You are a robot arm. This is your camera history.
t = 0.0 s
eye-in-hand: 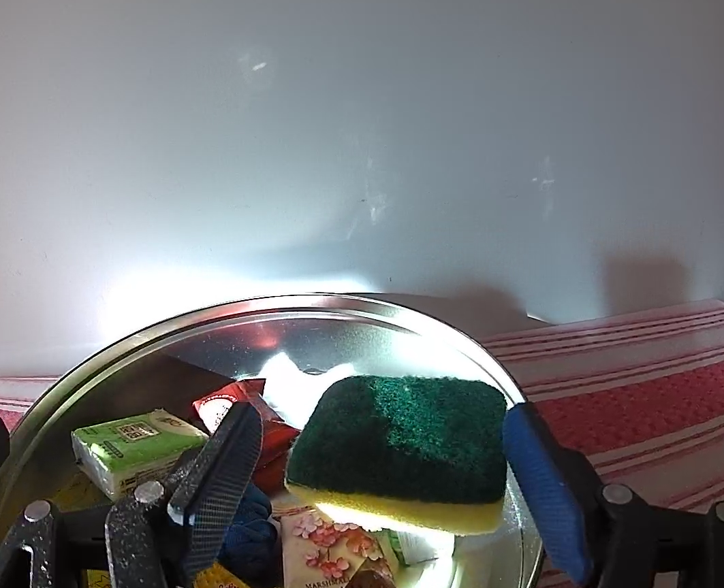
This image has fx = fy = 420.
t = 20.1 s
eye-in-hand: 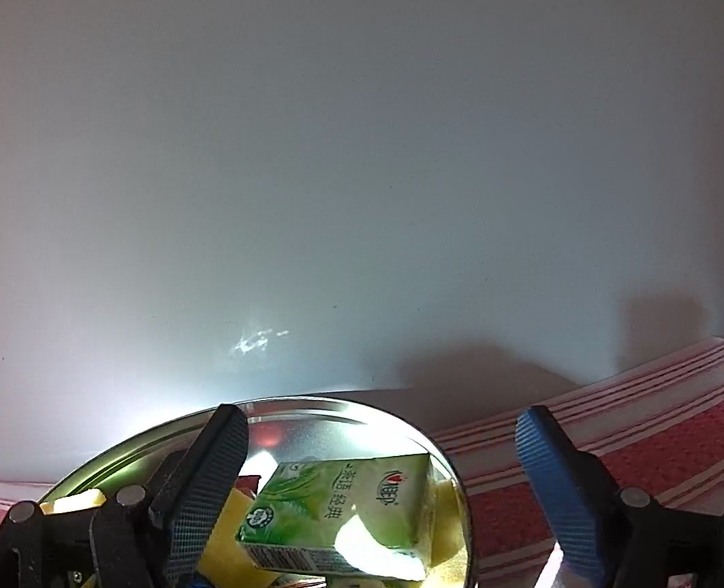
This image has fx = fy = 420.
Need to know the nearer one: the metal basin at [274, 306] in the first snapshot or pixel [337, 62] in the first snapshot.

Pixel [337, 62] in the first snapshot.

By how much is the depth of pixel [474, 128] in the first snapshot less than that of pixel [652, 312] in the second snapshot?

5.8 centimeters.

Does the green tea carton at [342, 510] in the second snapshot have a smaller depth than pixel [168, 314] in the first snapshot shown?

Yes.

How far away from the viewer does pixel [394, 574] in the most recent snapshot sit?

12.0 centimeters.

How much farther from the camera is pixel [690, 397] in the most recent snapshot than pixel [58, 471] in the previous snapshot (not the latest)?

7.8 centimeters.

